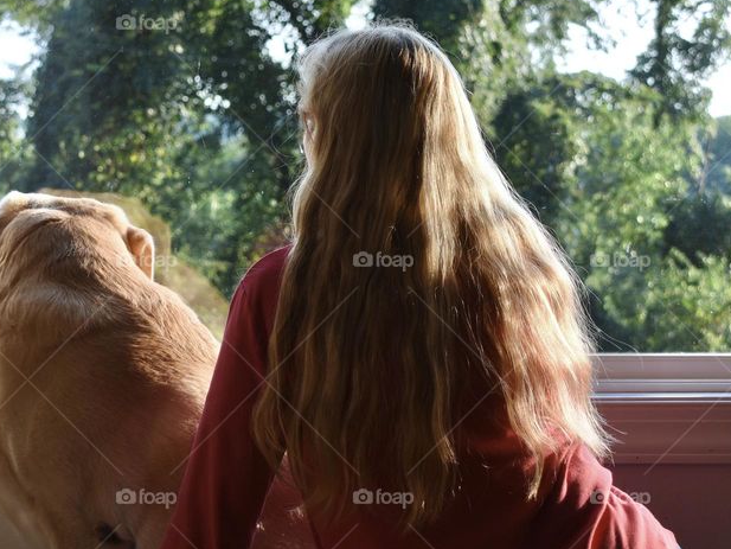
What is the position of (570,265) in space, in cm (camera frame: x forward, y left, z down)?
(192, -40, -2)

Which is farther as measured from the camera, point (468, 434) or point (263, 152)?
point (263, 152)

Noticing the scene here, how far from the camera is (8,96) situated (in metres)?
2.02

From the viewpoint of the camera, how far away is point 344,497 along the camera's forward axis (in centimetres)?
122

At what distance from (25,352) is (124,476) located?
0.75 feet

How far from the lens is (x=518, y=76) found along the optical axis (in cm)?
206

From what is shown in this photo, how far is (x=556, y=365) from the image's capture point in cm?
128

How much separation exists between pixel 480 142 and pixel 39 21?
1.11 meters

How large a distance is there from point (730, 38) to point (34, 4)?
4.74 ft

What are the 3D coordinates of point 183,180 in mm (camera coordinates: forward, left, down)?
(2063, 383, -196)

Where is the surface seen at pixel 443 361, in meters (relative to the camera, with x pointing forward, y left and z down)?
(1.21, -0.10, 0.11)

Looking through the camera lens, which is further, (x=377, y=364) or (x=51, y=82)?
(x=51, y=82)

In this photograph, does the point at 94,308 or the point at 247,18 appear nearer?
the point at 94,308

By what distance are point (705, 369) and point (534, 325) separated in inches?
39.0

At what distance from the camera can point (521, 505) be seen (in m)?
1.23

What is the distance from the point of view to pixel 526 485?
1229 millimetres

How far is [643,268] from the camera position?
2.11m

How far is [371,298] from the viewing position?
3.98 ft

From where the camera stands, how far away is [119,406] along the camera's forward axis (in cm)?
138

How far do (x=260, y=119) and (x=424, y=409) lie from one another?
1.02 meters

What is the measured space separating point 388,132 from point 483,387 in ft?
1.14
